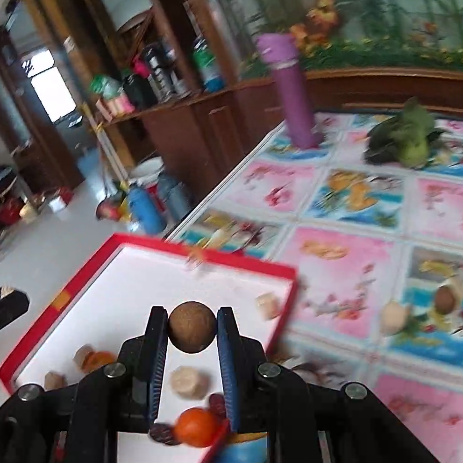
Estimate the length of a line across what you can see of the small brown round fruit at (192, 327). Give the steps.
Real size ≈ 2.1 cm
Edges: (192, 301), (192, 353)
Size in pixels = 353 - 301 = 52 px
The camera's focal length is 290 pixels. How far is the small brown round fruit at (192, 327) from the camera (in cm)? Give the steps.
Distance = focal length · real size / size in pixels = 290 · 2.1 / 52 = 11.7 cm
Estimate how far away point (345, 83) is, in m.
0.977
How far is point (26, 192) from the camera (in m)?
3.292
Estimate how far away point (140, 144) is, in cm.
215.1
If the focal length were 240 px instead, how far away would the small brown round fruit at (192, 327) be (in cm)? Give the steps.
Distance = focal length · real size / size in pixels = 240 · 2.1 / 52 = 9.7 cm
